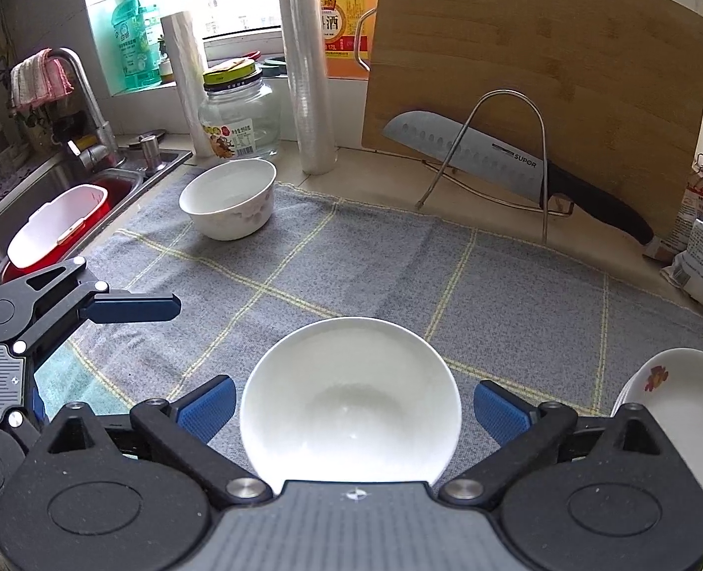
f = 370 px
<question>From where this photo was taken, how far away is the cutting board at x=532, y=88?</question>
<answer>about 11.2 inches</answer>
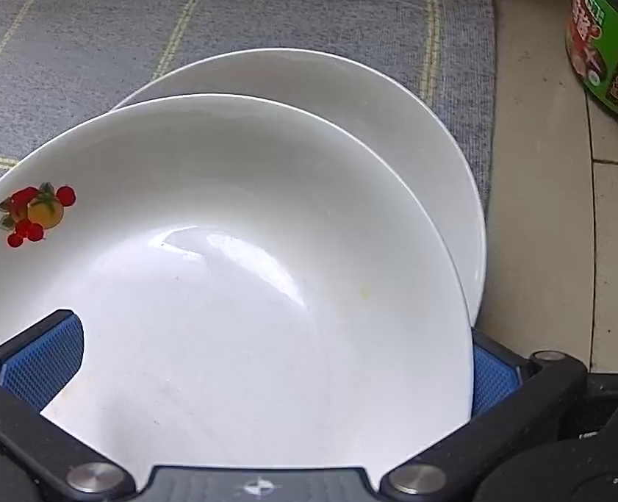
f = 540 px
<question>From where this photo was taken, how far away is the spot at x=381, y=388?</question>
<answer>about 5.1 inches</answer>
